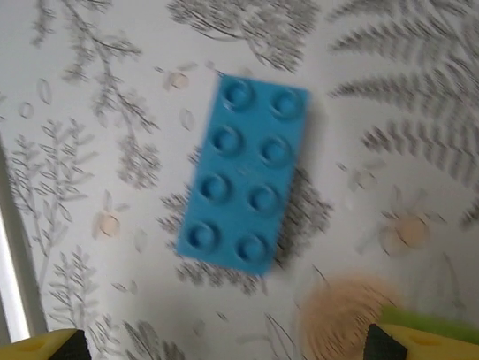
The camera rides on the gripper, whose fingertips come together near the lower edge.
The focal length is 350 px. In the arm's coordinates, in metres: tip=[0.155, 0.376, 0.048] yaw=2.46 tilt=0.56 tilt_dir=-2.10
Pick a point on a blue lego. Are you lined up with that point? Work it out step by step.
Blue lego: at (244, 172)
Where the gripper would land: (235, 318)
Offset right in the image ≈ 0.006 m
Offset up in the image ≈ 0.050 m
Image right, in the arm's axes = (cos(yaw), sin(yaw)) = (cos(2.46), sin(2.46)) = (-0.777, 0.630)
Image up, in the arm's axes = (-sin(yaw), cos(yaw)) = (-0.630, -0.777)
Move = offset right · image right + offset up · image up = 0.006 · (-0.777, 0.630) + 0.050 · (-0.630, -0.777) = (-0.036, -0.035) m
New position = tip + move = (0.155, 0.376) + (-0.036, -0.035) = (0.119, 0.341) m
Distance to move = √((-0.036)² + (-0.035)²) = 0.050 m
Lined up (within 0.02 m)? 0.050 ≥ 0.02, so no
